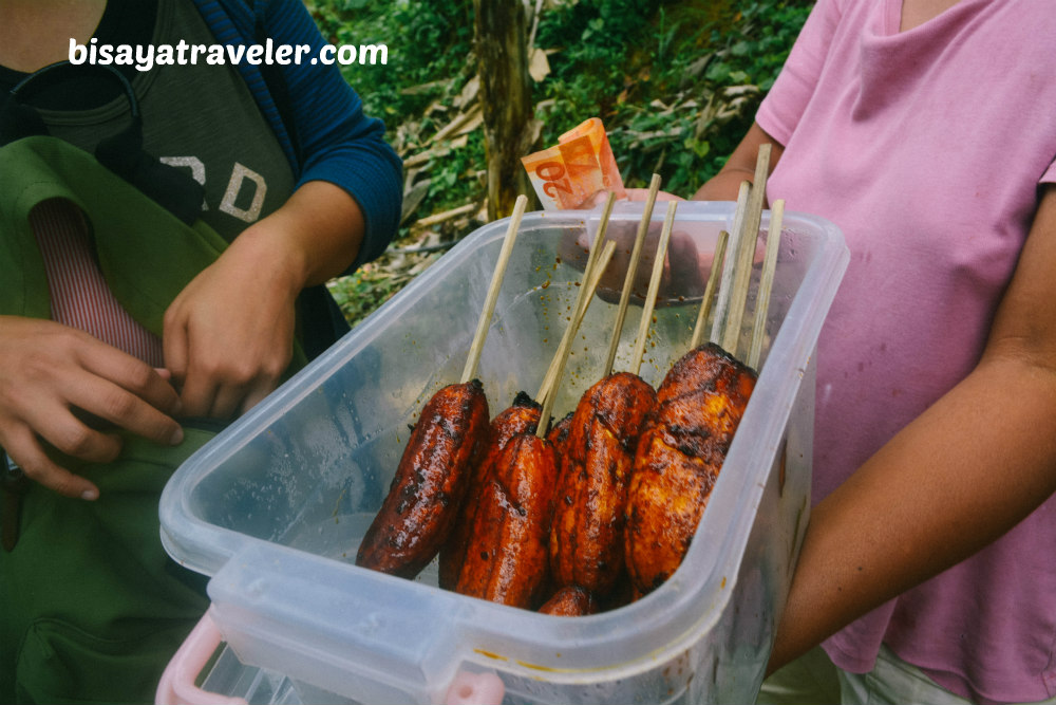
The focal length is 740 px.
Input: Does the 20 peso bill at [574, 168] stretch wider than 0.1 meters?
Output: No
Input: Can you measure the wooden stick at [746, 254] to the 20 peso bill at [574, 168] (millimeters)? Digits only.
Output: 164
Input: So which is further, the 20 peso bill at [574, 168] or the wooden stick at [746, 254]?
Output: 20 peso bill
